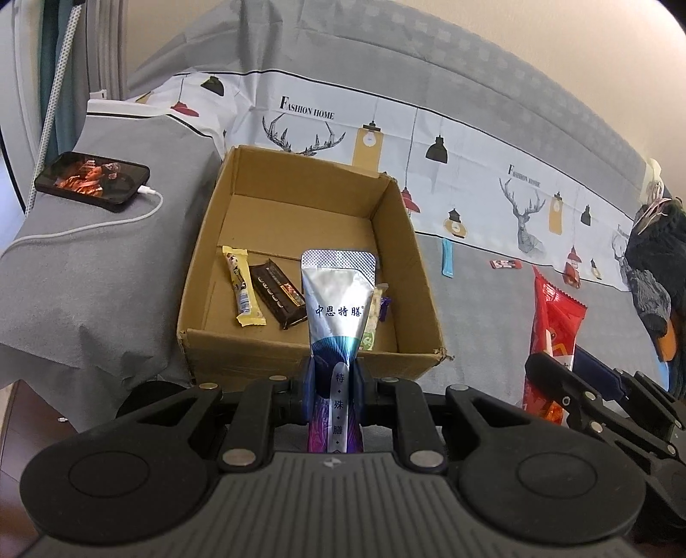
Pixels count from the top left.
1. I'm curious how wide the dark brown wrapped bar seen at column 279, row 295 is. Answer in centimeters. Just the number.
4.7
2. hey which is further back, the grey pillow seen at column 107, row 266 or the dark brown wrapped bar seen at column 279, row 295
dark brown wrapped bar
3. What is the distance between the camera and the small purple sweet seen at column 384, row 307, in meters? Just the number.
0.460
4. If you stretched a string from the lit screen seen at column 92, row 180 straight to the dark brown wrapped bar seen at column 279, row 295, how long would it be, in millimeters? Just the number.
287
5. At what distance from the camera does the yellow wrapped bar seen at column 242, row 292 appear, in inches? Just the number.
15.4
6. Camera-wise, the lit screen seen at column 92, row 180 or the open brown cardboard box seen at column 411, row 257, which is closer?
lit screen
